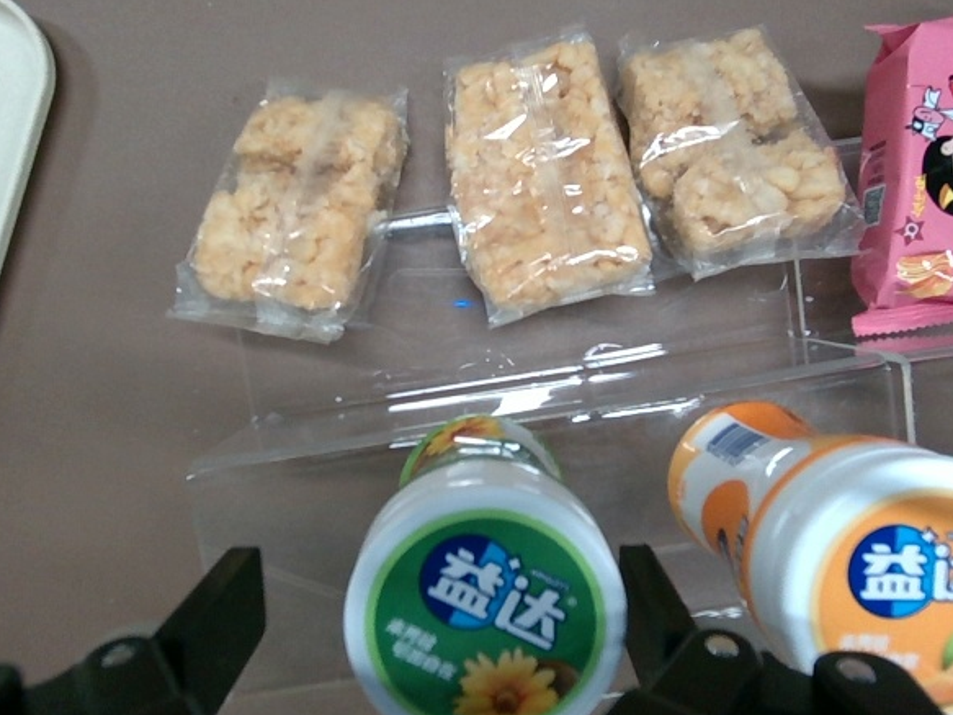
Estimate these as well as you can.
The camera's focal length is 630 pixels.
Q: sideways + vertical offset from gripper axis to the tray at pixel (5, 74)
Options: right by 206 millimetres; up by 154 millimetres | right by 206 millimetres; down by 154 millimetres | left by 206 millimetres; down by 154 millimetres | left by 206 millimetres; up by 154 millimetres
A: left by 206 millimetres; up by 154 millimetres
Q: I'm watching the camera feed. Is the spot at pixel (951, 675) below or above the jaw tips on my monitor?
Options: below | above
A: below
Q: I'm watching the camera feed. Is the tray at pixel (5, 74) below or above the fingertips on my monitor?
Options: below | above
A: above
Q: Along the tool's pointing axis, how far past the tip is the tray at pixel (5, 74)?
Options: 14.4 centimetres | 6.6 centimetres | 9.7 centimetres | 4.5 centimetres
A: 14.4 centimetres
